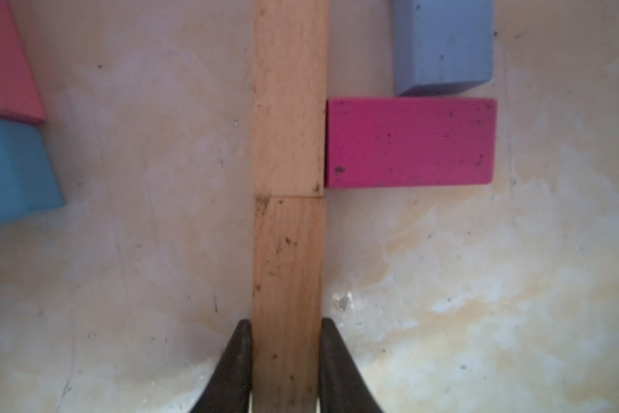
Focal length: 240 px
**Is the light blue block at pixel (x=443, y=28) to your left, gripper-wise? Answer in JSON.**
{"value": false}

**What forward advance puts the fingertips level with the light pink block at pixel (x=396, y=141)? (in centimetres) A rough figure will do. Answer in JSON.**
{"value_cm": 2}

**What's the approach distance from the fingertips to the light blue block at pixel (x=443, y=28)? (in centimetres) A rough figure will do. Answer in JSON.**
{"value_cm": 3}

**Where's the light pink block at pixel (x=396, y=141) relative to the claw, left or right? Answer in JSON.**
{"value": "right"}

